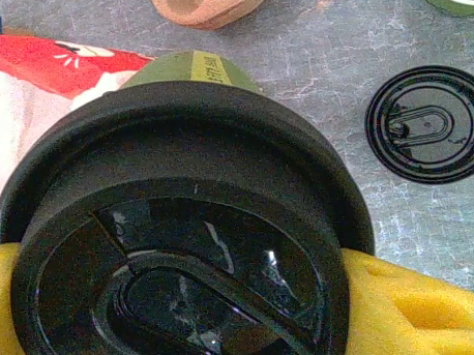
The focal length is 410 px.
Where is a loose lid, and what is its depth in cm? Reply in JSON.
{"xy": [434, 124], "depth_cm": 31.4}
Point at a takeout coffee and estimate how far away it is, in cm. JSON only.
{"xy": [183, 186], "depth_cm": 6.9}
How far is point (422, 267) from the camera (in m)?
0.346
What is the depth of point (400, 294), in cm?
7.0
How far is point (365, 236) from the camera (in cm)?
9.0
